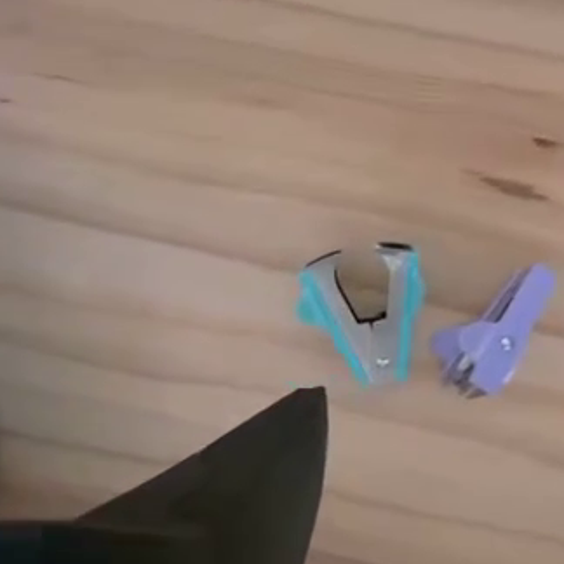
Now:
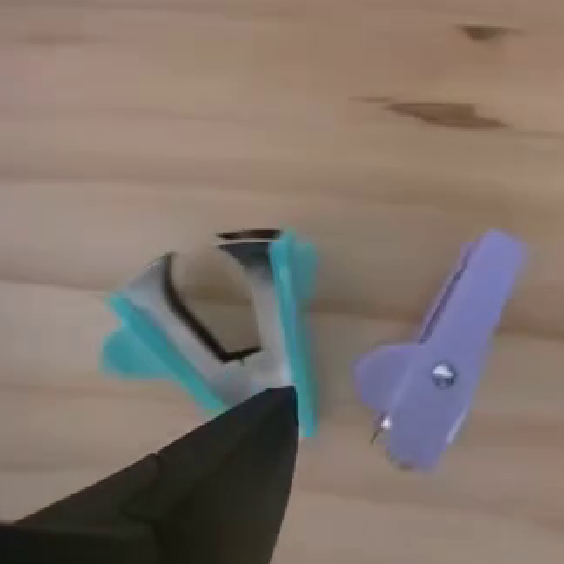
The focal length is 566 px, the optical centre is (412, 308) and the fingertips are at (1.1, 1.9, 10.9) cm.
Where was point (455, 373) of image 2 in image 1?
[512, 344]
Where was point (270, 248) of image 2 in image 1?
[407, 256]
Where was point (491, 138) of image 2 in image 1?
[540, 207]
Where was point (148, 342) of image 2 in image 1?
[320, 305]
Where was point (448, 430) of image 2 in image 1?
[505, 376]
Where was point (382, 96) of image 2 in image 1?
[477, 171]
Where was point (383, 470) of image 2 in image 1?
[451, 405]
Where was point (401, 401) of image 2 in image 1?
[482, 355]
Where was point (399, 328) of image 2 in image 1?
[462, 316]
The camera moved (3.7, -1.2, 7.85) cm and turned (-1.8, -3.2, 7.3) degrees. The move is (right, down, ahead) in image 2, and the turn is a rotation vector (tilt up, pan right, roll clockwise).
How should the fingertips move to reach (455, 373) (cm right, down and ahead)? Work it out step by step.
Match in image 1: (512, 344)
Lens distortion: small
Corrected for the turn = (512, 344) rotated by (1.8, 3.2, -7.3) degrees = (547, 311)
Shift in x = 547 - 455 = 92 px
Pixels from centre = 547 - 412 = 135 px
Depth = (focal length × move right - pixels from centre × move ahead) / shift = (566 × 3.7 - 135 × 7.85) / 92 = (2094.2 - 1059.75) / 92 = 1034.45 / 92 = 11.2 cm
Right of the camera = (x - centre x) × depth / focal length = (455 - 412) × 11.2 / 566 = 0.9 cm
Down from the camera = (y - centre y) × depth / focal length = (373 - 308) × 11.2 / 566 = 1.3 cm
From the fingertips = (right, down, depth) - fingertips = (0.9, 1.3, 11.2) - (1.1, 1.9, 10.9) = (-0.2, -0.6, 0.3) cm
Would the fingertips close on that exact spot? yes
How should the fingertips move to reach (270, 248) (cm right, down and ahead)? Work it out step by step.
Match in image 1: (407, 256)
Lens distortion: small
Corrected for the turn = (407, 256) rotated by (1.8, 3.2, -7.3) degrees = (431, 237)
Shift in x = 431 - 270 = 161 px
Pixels from centre = 431 - 412 = 19 px
Depth = (focal length × move right - pixels from centre × move ahead) / shift = (566 × 3.7 - 19 × 7.85) / 161 = (2094.2 - 149.15) / 161 = 1945.05 / 161 = 12.1 cm
Right of the camera = (x - centre x) × depth / focal length = (270 - 412) × 12.1 / 566 = -3.0 cm
Down from the camera = (y - centre y) × depth / focal length = (248 - 308) × 12.1 / 566 = -1.3 cm
From the fingertips = (right, down, depth) - fingertips = (-3.0, -1.3, 12.1) - (1.1, 1.9, 10.9) = (-4.1, -3.2, 1.2) cm
Would the fingertips close on that exact spot? no
